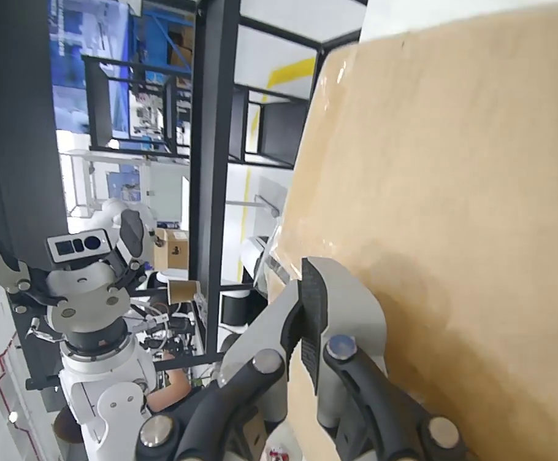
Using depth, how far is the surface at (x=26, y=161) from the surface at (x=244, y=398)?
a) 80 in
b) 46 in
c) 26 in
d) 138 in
c) 26 in
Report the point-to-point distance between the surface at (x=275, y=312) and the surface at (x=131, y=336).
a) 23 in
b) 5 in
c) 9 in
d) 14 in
d) 14 in
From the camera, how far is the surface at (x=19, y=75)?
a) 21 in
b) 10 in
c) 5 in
a) 21 in
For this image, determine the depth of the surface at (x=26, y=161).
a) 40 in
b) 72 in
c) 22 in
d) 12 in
c) 22 in
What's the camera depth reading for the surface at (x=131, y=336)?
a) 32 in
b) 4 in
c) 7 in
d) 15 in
d) 15 in
